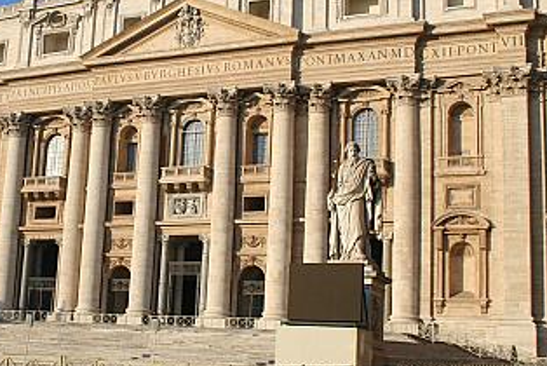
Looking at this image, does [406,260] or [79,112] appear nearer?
[406,260]

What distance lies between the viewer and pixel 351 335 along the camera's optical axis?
21.8m

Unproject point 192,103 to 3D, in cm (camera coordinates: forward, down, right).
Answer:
(4811, -391, -399)

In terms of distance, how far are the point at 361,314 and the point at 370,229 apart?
3154mm

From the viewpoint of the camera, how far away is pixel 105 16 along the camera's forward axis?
51.5 m

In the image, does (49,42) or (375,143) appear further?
(49,42)

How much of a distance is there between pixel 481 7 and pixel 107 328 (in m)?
21.3

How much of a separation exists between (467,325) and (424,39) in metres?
12.6

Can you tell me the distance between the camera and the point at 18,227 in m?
50.8

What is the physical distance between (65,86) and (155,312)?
1336 centimetres

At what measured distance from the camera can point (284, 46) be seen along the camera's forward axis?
4577 cm

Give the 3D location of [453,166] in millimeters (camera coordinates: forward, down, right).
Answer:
(43090, -724, 7680)

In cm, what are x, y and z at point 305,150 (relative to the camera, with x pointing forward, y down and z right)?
(4530, -148, 145)

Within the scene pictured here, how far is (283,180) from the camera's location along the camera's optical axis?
44.6 meters

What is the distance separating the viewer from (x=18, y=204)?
51.0m

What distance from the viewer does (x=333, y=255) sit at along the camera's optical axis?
24.7m

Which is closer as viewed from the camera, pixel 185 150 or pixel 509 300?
pixel 509 300

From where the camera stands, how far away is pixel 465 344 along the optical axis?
39.6 m

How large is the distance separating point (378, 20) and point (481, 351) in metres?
15.6

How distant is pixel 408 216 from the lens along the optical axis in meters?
42.5

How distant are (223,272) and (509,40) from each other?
15958 mm
